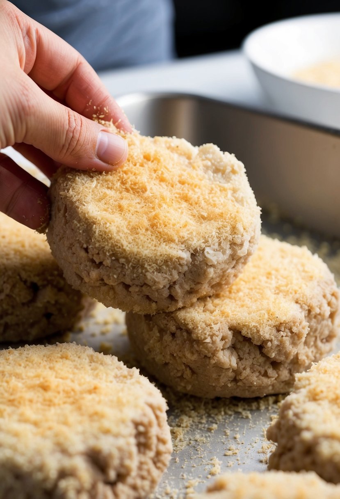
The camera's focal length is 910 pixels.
Looking through the camera, the round patty shape @ (155,225) is about 15.3 in away.
From where the picture was taken, the spot at pixel (27,197) is about 16.9 in away.
By my estimate, the spot at pixel (0,136) is 15.1 in from the camera.
The distance of the spot at pixel (65,149) from the round patty shape @ (155,225) is about 2.1 in.
The spot at pixel (334,380) is at a depth of 14.6 in.
The camera's distance to the spot at pixel (65,149) comes out to 15.7 in.
